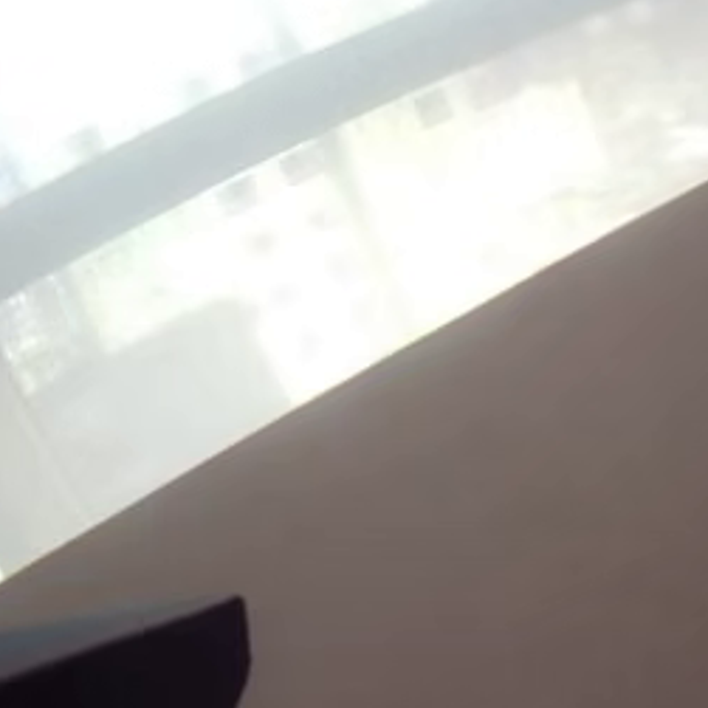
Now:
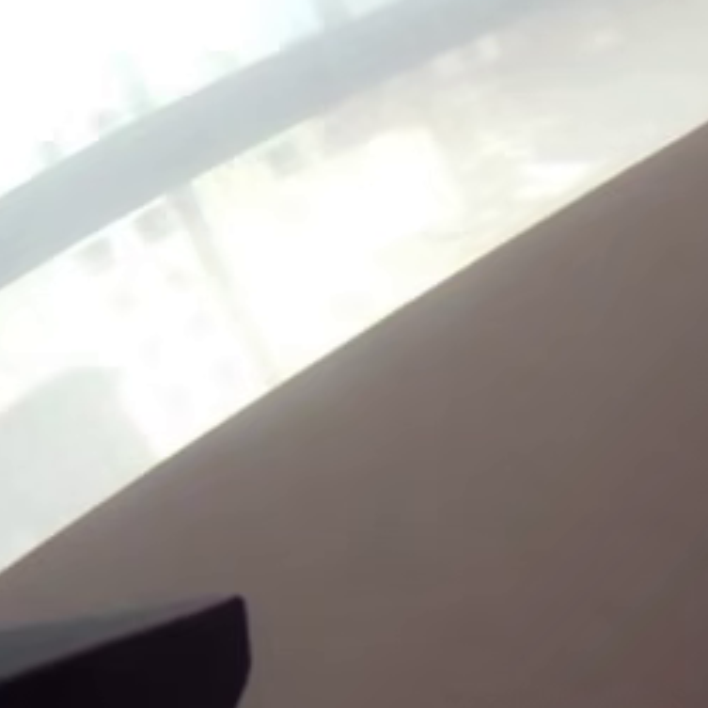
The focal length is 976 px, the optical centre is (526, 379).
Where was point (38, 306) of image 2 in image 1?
[180, 240]
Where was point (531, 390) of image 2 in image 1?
[689, 351]
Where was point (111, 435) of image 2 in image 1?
[247, 370]
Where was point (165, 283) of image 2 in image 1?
[310, 225]
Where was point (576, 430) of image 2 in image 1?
out of view
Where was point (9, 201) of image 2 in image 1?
[156, 135]
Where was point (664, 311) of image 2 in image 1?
out of view
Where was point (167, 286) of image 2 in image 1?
[313, 227]
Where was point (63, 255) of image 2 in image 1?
[208, 191]
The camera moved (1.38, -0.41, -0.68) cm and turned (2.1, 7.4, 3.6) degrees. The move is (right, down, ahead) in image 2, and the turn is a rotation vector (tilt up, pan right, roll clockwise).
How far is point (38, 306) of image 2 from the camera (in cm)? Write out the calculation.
Match in image 1: (180, 240)
Lens distortion: too large to triangulate
Depth by eye ≈ 65.2 cm
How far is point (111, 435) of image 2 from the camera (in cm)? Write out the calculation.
Match in image 1: (247, 370)
Lens distortion: too large to triangulate
Depth by eye ≈ 69.3 cm
